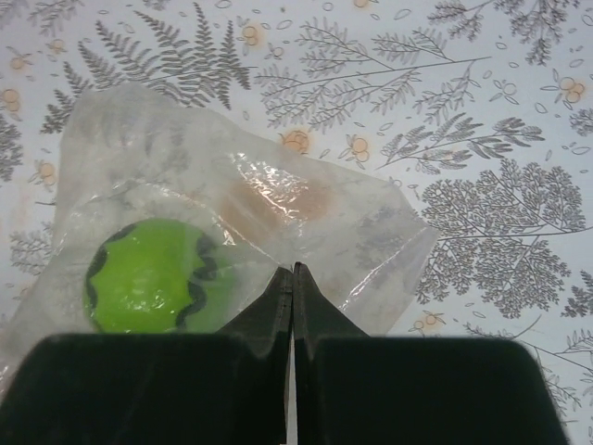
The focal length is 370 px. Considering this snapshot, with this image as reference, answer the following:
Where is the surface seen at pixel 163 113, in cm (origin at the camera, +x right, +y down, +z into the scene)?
(-9.4, -7.9, 25.5)

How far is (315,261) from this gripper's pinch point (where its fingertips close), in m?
0.105

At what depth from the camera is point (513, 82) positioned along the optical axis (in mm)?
240

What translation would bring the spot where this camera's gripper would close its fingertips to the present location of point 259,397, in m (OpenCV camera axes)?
(-0.004, 0.006, -0.097)

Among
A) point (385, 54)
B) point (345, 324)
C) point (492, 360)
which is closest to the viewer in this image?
point (492, 360)

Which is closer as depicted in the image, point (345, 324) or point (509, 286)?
point (345, 324)

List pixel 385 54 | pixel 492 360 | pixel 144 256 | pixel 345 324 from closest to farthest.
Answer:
pixel 492 360 → pixel 345 324 → pixel 144 256 → pixel 385 54

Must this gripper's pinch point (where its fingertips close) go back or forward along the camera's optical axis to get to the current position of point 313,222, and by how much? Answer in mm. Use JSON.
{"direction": "forward", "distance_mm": 103}

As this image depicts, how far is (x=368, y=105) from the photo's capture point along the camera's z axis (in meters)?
0.247

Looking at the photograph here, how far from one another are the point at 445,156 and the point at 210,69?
6.78 inches

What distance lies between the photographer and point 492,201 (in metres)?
0.245

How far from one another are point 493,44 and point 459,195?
0.102 m

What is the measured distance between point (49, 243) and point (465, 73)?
31.9 centimetres

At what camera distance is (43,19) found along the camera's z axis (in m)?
0.259

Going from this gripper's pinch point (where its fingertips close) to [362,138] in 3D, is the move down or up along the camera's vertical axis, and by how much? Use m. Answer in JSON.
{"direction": "up", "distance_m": 0.079}

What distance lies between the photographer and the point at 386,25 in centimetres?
24.4

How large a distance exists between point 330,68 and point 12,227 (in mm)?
259

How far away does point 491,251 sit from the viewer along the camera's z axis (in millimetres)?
246

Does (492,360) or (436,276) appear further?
(436,276)

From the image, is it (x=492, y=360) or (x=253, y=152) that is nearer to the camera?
(x=492, y=360)

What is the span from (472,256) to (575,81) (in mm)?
134

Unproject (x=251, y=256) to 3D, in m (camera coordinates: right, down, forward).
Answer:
(-0.031, 0.020, 0.251)

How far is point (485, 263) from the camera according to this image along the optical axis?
0.810ft

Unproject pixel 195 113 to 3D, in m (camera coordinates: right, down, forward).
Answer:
(-0.071, -0.079, 0.254)

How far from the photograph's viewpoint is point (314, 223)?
25.2 centimetres

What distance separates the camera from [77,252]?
265mm

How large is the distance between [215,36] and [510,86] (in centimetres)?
20.4
